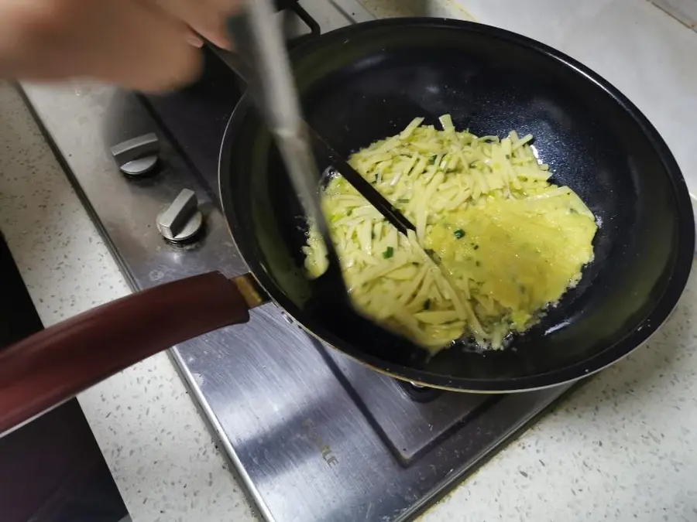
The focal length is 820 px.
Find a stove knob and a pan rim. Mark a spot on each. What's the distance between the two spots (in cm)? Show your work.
Stove knob: at (181, 218), depth ≈ 61.1 cm
Pan rim: at (516, 381), depth ≈ 47.3 cm
Offset in the image plane ≈ 24.4 cm
Depth offset = 61.1 − 47.3 = 13.8 cm
Straight-line distance = √(offset in the image plane² + depth offset²) = √(24.4² + 13.8²) = 28.0 cm
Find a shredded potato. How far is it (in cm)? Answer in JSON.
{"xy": [463, 228], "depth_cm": 63.5}
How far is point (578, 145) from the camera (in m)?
0.620
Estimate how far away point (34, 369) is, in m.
0.431
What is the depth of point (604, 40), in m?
0.623
